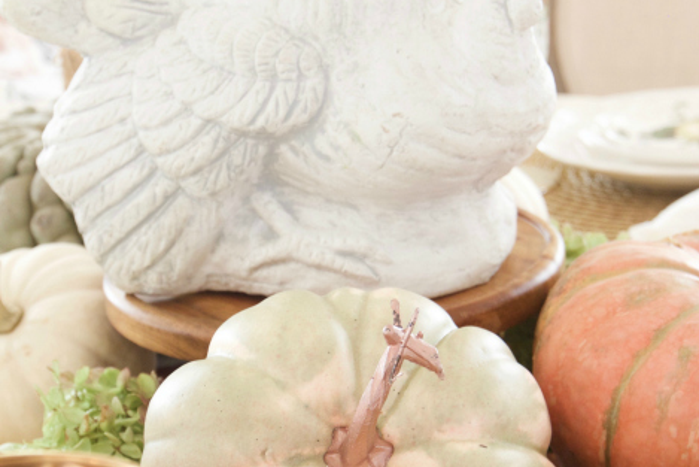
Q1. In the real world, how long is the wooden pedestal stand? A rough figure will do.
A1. around 26 centimetres

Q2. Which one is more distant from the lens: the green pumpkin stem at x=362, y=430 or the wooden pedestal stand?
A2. the wooden pedestal stand

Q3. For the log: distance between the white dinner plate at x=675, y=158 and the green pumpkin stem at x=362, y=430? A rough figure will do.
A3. around 66 centimetres

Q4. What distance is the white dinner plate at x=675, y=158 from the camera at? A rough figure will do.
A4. around 145 centimetres

